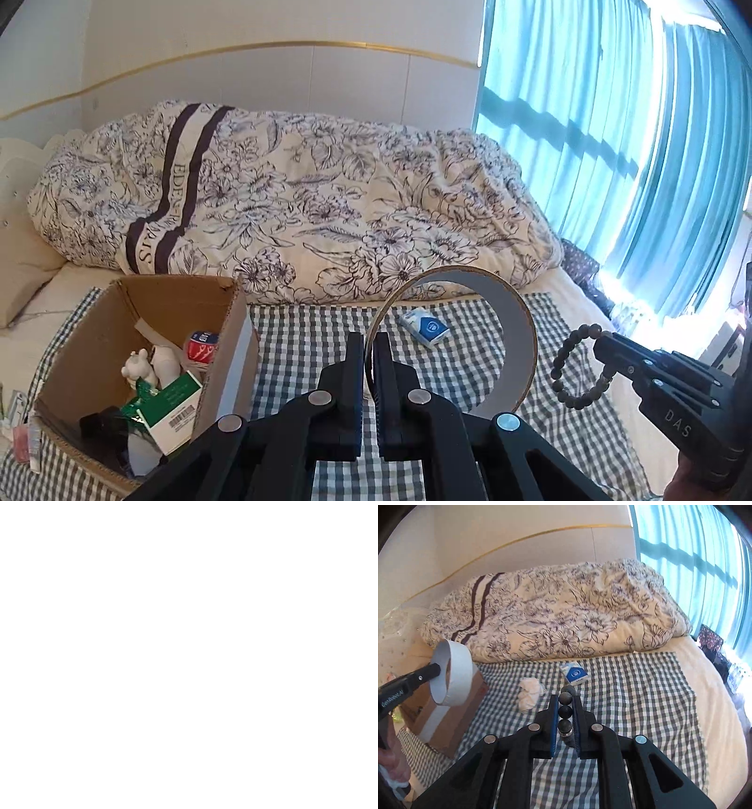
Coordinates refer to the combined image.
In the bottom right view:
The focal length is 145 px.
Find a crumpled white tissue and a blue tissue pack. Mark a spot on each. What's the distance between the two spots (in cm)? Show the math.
Crumpled white tissue: pixel (530, 692), depth ≈ 34.4 cm
Blue tissue pack: pixel (573, 673), depth ≈ 37.6 cm
Gap in the image plane ≈ 11.7 cm
Depth gap = 37.6 - 34.4 = 3.2 cm
Total distance = √(gap in the image plane² + depth gap²) = √(11.7² + 3.2²) = 12.1 cm
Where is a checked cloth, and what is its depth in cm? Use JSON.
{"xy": [635, 703], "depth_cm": 28.9}
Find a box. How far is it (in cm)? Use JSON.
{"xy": [448, 715], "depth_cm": 24.4}
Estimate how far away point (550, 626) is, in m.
0.464
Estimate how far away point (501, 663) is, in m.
0.505
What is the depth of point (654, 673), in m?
0.326
